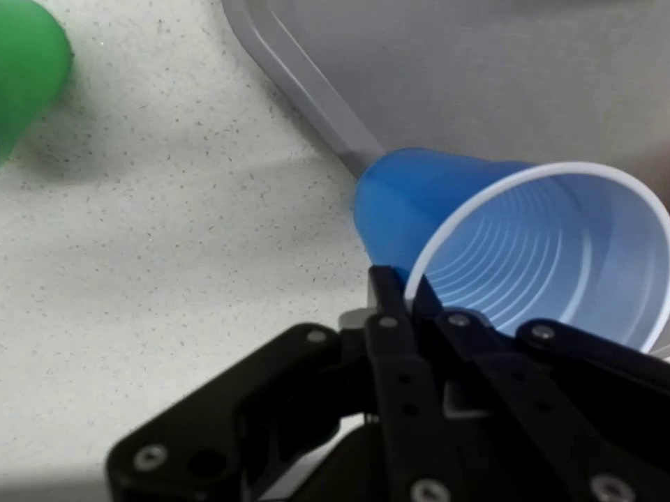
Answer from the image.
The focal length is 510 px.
In camera coordinates, pixel (191, 237) has a depth of 13.7 in.
Seen from the camera, pixel (555, 291) lies at a depth of 8.0 in.
The camera is separated from pixel (356, 99) by 11.6 in.
The distance between the lens and pixel (98, 434) is 18.1 in.
From the lens, pixel (621, 236) is about 6.9 in away.
Pixel (7, 475) lies at roughly 19.5 in from the camera.
In this image, the depth of pixel (501, 113) is roughly 11.9 in.
The distance separating pixel (191, 237) and pixel (621, 236) is roughly 10.2 in.
